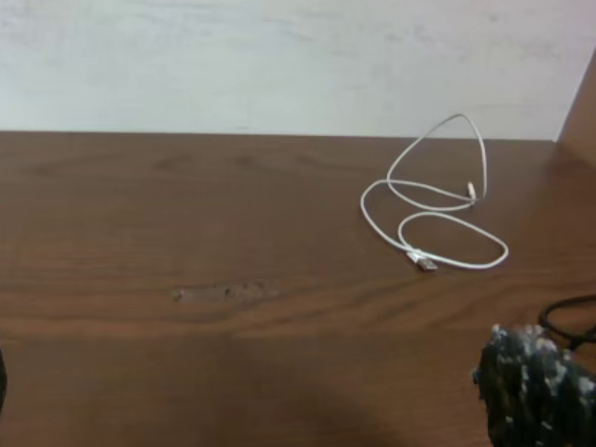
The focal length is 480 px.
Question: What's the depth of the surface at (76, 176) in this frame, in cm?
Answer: 47.6

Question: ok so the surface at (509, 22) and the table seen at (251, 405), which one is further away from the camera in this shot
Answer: surface at (509, 22)

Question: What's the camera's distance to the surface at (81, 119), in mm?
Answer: 557

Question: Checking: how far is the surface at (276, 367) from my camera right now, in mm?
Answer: 310

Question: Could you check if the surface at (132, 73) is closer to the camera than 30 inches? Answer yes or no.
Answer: Yes

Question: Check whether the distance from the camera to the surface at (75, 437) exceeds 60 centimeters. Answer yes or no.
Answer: No

